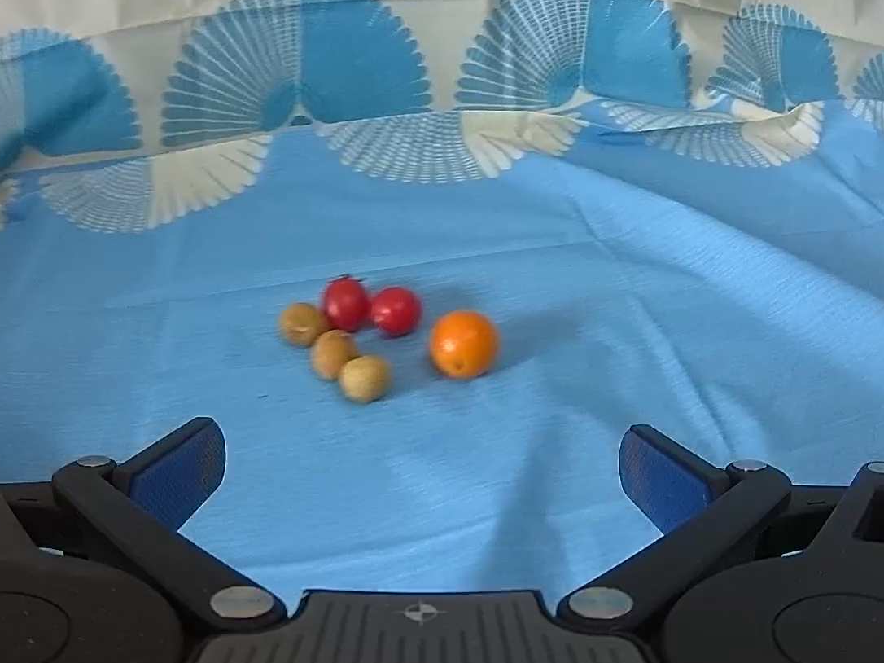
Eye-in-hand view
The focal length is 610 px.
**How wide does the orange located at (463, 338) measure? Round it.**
I'd say 4 cm.

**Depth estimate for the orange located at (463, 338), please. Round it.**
I'd estimate 33 cm.

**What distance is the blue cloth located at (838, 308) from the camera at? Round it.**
About 33 cm.

